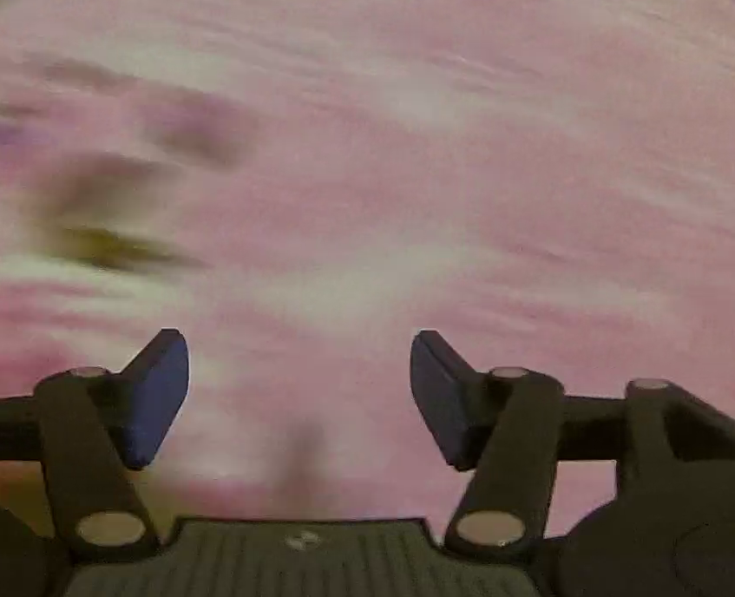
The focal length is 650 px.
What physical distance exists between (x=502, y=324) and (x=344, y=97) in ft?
0.451

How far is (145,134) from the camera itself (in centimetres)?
27.9

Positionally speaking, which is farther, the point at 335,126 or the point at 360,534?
the point at 335,126

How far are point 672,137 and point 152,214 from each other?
0.308 m

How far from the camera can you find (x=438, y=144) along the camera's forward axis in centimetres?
31.7

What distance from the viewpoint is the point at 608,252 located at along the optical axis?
0.315 m

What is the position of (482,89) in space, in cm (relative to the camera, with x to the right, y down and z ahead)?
(6.5, -11.3, 34.1)

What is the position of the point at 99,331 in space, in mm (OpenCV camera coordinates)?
(-104, 15, 238)

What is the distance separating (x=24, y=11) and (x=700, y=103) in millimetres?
431

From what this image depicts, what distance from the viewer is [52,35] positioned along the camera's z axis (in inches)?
11.41

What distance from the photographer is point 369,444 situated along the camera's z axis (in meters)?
0.247

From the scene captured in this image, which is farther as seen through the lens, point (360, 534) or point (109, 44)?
point (109, 44)

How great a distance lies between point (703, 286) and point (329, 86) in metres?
0.230

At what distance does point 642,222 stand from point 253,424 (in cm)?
22.8

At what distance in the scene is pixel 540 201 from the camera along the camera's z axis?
31.7cm

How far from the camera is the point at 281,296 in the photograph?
10.38 inches

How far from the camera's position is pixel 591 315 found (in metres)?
0.297

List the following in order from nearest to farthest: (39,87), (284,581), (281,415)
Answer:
1. (284,581)
2. (281,415)
3. (39,87)

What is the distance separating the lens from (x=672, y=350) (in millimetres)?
300

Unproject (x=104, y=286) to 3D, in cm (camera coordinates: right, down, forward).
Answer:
(-10.5, -0.3, 24.6)

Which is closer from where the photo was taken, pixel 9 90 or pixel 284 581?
pixel 284 581

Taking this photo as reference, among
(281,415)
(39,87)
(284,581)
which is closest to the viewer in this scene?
(284,581)

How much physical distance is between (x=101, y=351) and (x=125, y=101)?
0.126 m
